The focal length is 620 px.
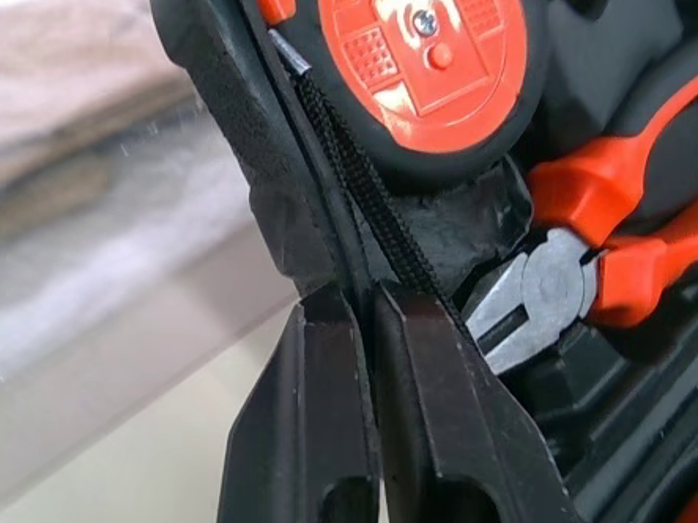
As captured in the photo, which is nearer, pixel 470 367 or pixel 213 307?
pixel 470 367

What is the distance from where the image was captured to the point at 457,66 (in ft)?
0.37

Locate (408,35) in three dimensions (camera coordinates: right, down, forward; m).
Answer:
(0.010, -0.039, 0.109)

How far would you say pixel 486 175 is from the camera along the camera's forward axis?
12.9 cm

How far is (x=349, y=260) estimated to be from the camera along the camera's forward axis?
97 millimetres

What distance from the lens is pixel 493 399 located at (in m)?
0.07

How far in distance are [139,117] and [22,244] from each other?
8.0 centimetres

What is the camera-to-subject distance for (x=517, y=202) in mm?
134

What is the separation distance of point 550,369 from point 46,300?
158mm

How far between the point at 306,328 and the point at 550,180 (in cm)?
8.5

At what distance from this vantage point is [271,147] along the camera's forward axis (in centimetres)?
9.5

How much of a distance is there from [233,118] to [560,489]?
0.228 ft

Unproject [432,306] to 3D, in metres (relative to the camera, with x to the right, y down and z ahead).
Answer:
(0.012, 0.006, 0.088)

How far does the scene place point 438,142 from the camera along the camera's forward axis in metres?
0.11

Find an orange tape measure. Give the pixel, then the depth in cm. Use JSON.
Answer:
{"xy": [419, 25], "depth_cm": 11.0}

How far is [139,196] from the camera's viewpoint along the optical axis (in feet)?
0.80

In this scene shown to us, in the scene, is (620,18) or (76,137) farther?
(76,137)

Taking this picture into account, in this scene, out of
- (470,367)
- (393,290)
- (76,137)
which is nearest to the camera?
(470,367)
